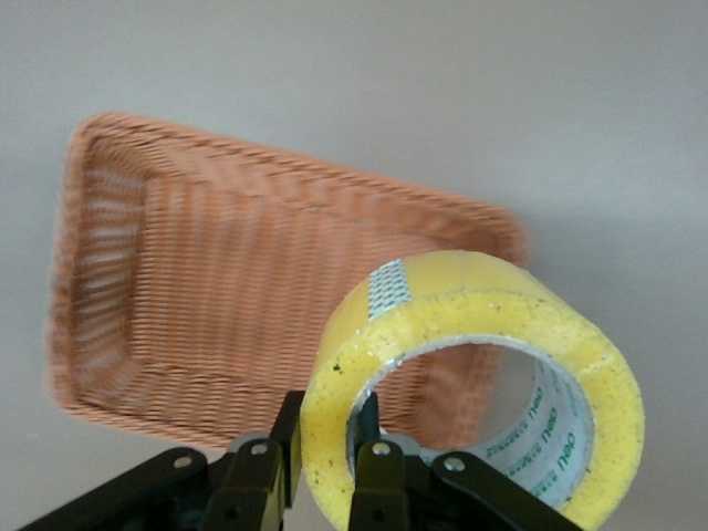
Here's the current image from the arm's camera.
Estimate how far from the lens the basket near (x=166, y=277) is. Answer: The camera is 0.380 m from the basket near (x=166, y=277).
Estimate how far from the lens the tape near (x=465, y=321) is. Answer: The camera is 0.122 m from the tape near (x=465, y=321).
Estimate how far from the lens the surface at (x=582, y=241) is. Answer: The camera is 0.382 m from the surface at (x=582, y=241).
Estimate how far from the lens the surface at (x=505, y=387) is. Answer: The camera is 0.409 m from the surface at (x=505, y=387).
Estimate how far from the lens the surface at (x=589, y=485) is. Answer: The camera is 0.137 m from the surface at (x=589, y=485).
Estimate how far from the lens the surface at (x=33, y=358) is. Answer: The camera is 0.401 m from the surface at (x=33, y=358).
